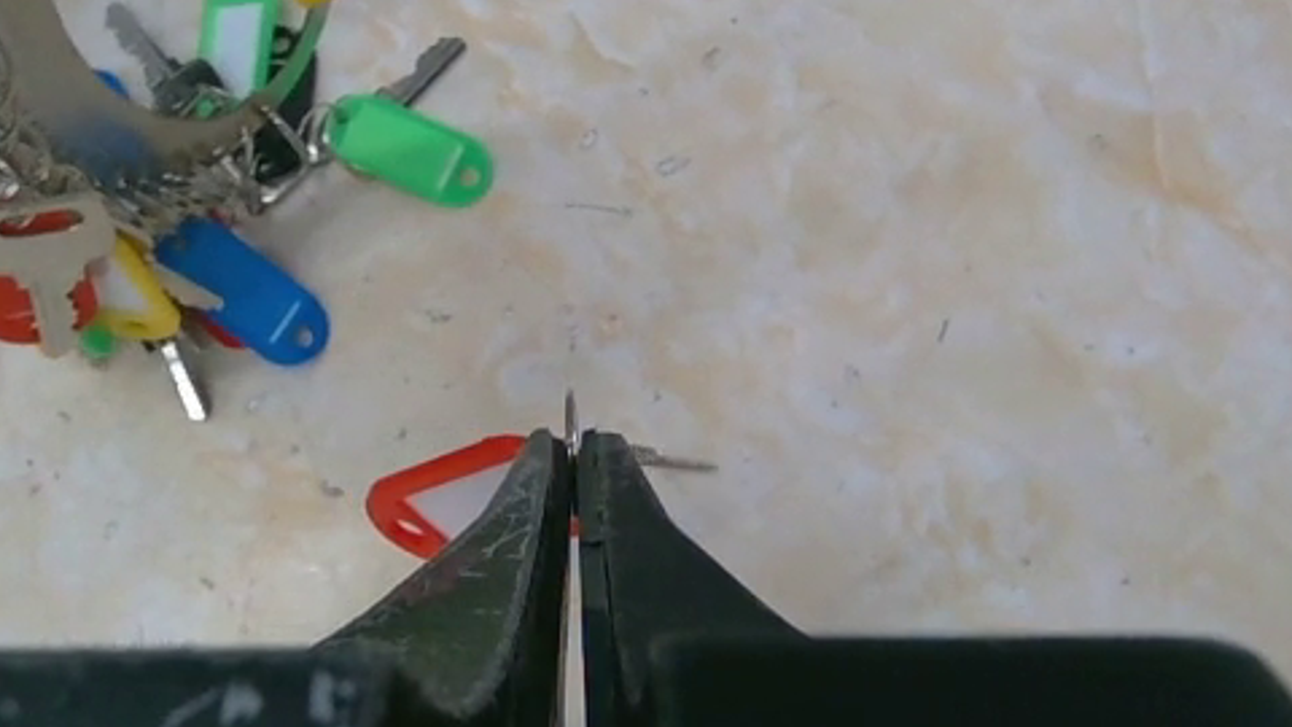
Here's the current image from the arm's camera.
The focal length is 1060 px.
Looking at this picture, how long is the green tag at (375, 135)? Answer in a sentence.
Judging from the image, the green tag at (375, 135) is about 4.8 cm long.

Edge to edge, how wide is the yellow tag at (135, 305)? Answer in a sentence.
A gripper closing on the yellow tag at (135, 305) needs an opening of about 1.5 cm.

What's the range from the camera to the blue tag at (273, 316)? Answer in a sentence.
The z-distance from the camera to the blue tag at (273, 316) is 26.6 cm.

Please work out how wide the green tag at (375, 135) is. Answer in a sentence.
The span of the green tag at (375, 135) from edge to edge is 2.0 cm.

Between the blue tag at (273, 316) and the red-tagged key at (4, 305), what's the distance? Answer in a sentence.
The blue tag at (273, 316) and the red-tagged key at (4, 305) sit about 6.5 cm from each other.

